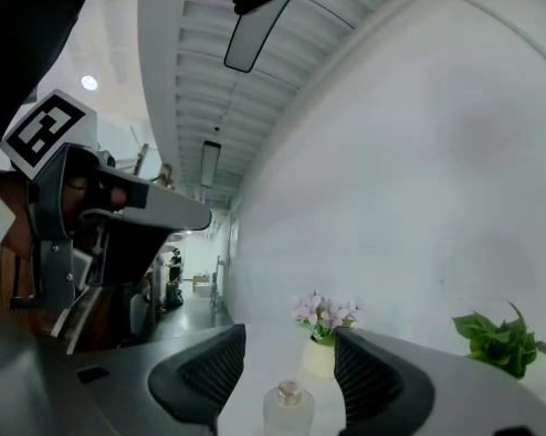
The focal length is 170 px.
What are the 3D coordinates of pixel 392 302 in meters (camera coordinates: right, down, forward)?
(0.363, 0.250, 0.388)

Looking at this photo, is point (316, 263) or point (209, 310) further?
point (209, 310)

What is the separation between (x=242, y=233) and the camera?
2.576m

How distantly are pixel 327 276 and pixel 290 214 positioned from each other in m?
0.574

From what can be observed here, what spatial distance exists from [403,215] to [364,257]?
20.4 cm

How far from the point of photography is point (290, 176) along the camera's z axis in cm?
130.7

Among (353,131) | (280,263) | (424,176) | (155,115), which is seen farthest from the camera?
(155,115)

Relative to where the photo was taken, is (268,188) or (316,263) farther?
(268,188)

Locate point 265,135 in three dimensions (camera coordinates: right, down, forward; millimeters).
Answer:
(-109, -1130, 2198)

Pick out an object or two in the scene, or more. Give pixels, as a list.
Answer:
- container (290, 418)

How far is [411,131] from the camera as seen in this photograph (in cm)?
44.0

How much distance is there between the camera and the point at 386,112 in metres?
0.551

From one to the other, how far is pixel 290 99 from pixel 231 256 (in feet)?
8.706

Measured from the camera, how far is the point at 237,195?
3650 millimetres

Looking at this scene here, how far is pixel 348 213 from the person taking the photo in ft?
2.171

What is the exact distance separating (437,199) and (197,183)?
4.049 metres

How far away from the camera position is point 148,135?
9.728 ft

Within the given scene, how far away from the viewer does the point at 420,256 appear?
353 millimetres
